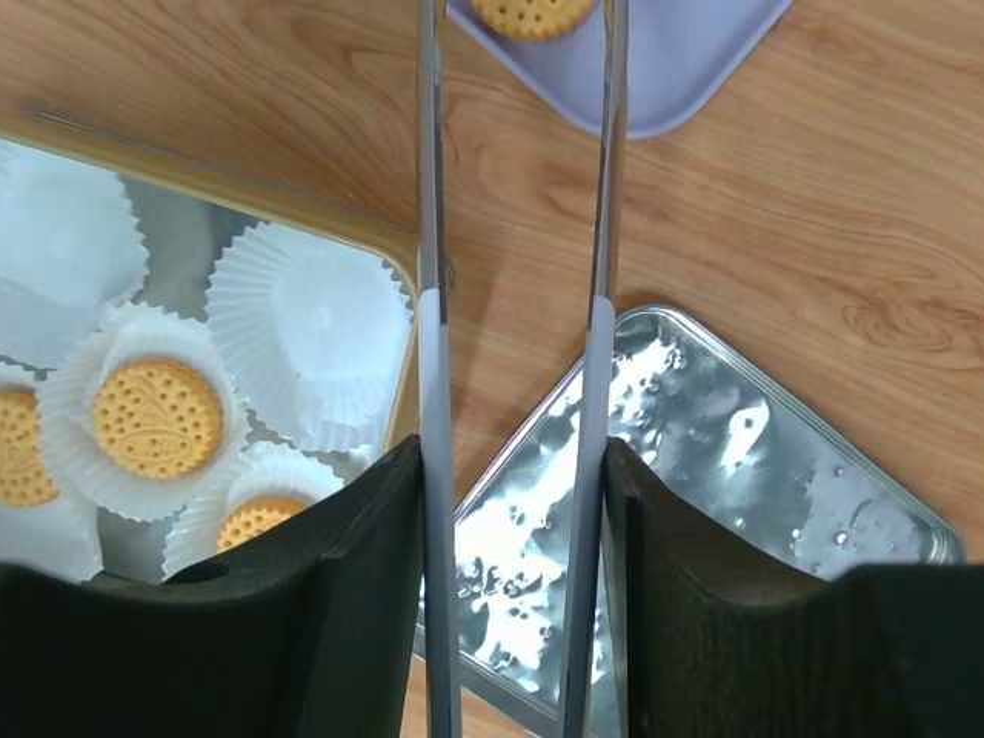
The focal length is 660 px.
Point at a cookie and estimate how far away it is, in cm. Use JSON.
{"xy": [157, 411], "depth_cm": 25.3}
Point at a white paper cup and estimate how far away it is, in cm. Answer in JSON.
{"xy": [25, 249], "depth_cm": 24.6}
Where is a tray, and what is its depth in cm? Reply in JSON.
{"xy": [691, 37], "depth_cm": 22.9}
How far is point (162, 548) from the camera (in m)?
0.276
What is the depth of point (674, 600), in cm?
7.6
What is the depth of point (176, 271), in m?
0.234
